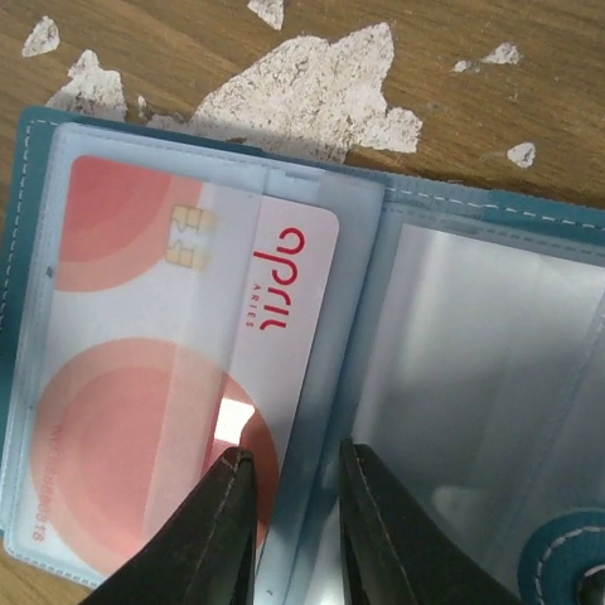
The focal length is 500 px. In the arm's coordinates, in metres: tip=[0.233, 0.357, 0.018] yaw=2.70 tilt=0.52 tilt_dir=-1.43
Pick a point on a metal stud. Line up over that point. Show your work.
Metal stud: pixel (598, 575)
Going straight down, the gripper lands at: (299, 473)
Gap right in the picture ~ 0.048 m
Gap up in the picture ~ -0.006 m
Picture right, in the arm's axes = (cos(yaw), sin(yaw)) = (cos(2.70), sin(2.70)) = (-0.904, 0.427)
Picture up, in the arm's axes = (-sin(yaw), cos(yaw)) = (-0.427, -0.904)
Move = gap right * picture right + gap up * picture up = 0.048 * (-0.904, 0.427) + (-0.006) * (-0.427, -0.904) = (-0.041, 0.026) m
Goal = tip + move = (0.233, 0.357) + (-0.041, 0.026) = (0.192, 0.383) m
Length of the move = sqrt((-0.041)**2 + 0.026**2) = 0.049 m
Lined up already (within 0.02 m)? 0.049 >= 0.02, so no
